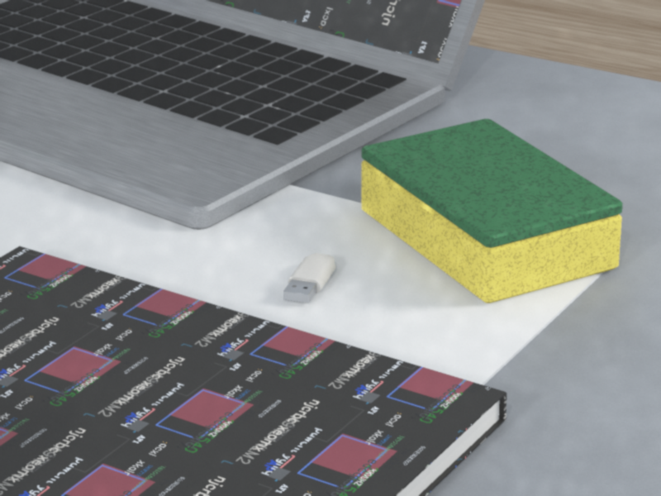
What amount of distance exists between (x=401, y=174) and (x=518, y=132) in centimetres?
15.1

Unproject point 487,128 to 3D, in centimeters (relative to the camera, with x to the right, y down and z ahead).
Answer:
(7.7, -5.8, 101.0)

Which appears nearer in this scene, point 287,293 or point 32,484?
point 32,484

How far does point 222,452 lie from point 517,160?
0.850 ft

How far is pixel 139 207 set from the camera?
1.004 metres

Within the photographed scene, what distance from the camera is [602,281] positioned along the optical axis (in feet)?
3.092

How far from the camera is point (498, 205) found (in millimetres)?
932

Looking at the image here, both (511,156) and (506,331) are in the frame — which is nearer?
(506,331)

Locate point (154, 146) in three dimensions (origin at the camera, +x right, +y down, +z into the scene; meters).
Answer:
(-0.089, -0.051, 1.047)

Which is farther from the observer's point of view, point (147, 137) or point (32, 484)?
point (147, 137)

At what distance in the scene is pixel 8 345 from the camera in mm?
860

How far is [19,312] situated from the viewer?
886 millimetres

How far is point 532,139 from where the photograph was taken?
3.568 ft

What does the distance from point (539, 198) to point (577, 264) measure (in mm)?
34

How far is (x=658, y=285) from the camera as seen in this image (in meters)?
0.938

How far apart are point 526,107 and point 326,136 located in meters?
0.130

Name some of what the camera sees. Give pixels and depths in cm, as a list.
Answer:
- laptop (215,92): 110.9 cm

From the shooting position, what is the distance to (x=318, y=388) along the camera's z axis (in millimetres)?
827
